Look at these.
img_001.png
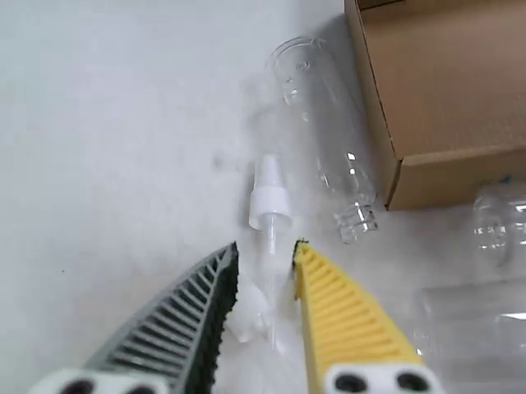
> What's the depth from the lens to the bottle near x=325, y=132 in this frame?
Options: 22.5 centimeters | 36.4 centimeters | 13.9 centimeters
22.5 centimeters
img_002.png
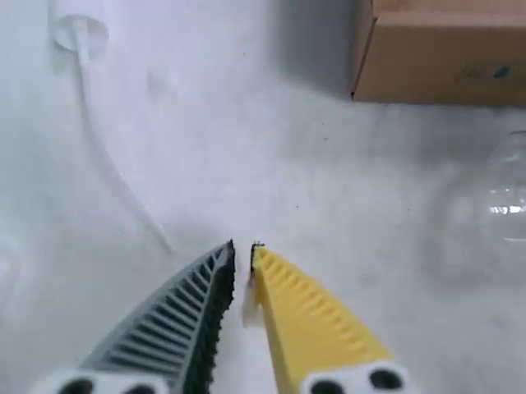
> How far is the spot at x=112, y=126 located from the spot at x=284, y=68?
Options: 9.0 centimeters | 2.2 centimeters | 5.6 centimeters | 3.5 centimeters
9.0 centimeters
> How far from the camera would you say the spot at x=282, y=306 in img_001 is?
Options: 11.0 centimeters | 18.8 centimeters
18.8 centimeters
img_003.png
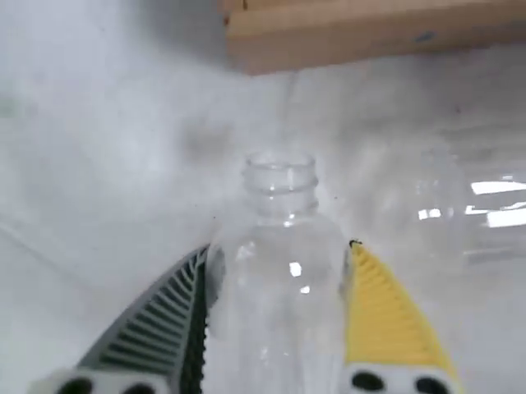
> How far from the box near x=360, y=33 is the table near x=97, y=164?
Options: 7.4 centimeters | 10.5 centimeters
10.5 centimeters
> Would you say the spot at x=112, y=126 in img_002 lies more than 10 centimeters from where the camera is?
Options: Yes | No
Yes
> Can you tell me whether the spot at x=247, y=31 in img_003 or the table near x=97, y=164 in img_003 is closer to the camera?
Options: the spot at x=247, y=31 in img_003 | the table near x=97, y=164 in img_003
the spot at x=247, y=31 in img_003
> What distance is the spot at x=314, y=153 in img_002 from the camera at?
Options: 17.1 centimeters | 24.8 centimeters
17.1 centimeters
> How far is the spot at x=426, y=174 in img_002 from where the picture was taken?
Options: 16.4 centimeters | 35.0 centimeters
16.4 centimeters
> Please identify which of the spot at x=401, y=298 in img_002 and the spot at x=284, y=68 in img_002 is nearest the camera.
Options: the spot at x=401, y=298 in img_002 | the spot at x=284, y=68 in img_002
the spot at x=401, y=298 in img_002
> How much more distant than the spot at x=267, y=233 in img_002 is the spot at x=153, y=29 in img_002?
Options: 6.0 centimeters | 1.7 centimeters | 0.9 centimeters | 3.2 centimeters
3.2 centimeters
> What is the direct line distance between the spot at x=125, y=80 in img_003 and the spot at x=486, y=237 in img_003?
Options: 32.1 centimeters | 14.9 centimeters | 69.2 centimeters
14.9 centimeters
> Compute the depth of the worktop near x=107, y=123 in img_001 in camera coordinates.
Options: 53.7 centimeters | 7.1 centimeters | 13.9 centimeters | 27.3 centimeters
27.3 centimeters
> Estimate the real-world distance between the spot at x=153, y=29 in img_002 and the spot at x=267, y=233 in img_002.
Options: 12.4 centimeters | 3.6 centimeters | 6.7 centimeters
12.4 centimeters
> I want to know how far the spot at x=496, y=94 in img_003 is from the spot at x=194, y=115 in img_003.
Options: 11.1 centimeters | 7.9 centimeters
11.1 centimeters
